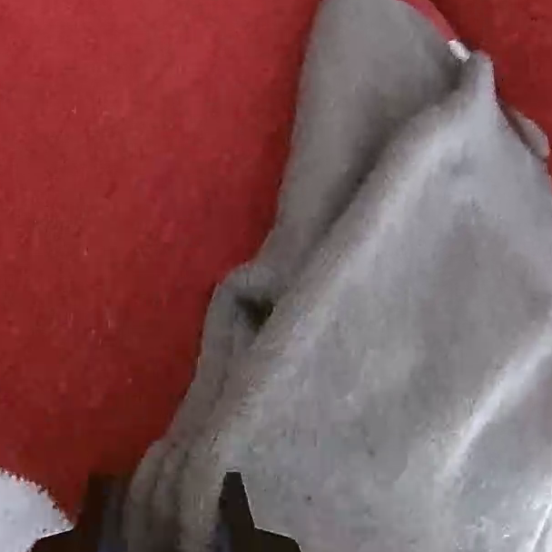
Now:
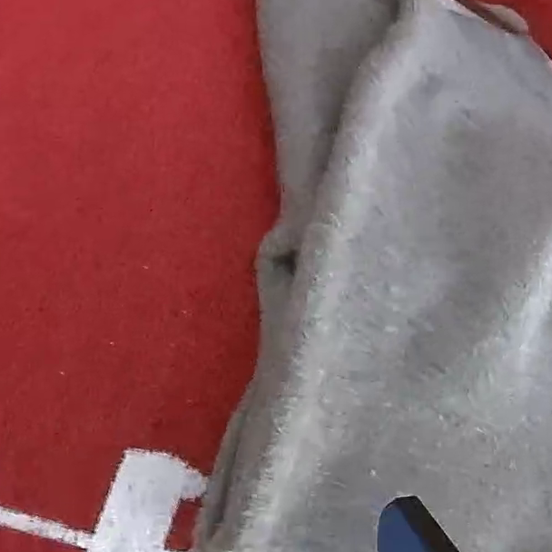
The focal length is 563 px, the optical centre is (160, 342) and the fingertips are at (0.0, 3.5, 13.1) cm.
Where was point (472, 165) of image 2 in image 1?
[467, 260]
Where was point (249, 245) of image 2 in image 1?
[211, 265]
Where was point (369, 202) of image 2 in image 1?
[379, 253]
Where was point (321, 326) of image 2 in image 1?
[290, 367]
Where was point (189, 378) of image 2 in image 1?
[87, 401]
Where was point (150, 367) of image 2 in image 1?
[47, 373]
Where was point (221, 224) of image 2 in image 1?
[187, 228]
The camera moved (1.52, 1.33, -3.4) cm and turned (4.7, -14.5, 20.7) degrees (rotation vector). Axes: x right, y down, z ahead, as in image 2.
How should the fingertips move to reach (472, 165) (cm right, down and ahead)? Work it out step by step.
Match in image 1: (467, 260)
Lens distortion: too large to triangulate
Depth ≈ 19.5 cm
Right of the camera ≈ 12.7 cm
Down from the camera ≈ -7.2 cm
From the fingertips = (right, down, depth) - fingertips = (12.7, -7.2, 19.5) - (0.0, 3.5, 13.1) = (12.7, -10.7, 6.4) cm
Between the fingers? no
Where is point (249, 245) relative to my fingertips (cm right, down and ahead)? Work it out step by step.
Match in image 1: (211, 265)
Lens distortion: small
Without the rotation = (211, 265) rotated by (-4.7, 14.5, -20.7) degrees = (333, 268)
Shift in x = 333 - 249 = 84 px
Pixels from centre = 333 - 160 = 173 px
Depth = (focal length · move right - pixels from centre · move ahead) / shift = (563 · 1.52 - 173 · (-3.4)) / 84 = (855.76 - (-588.2)) / 84 = 1443.96 / 84 = 17.2 cm
Right of the camera = (x - centre x) · depth / focal length = (249 - 160) · 17.2 / 563 = 2.7 cm
Down from the camera = (y - centre y) · depth / focal length = (245 - 342) · 17.2 / 563 = -3.0 cm
From the fingertips = (right, down, depth) - fingertips = (2.7, -3.0, 17.2) - (0.0, 3.5, 13.1) = (2.7, -6.5, 4.1) cm
Between the fingers? no
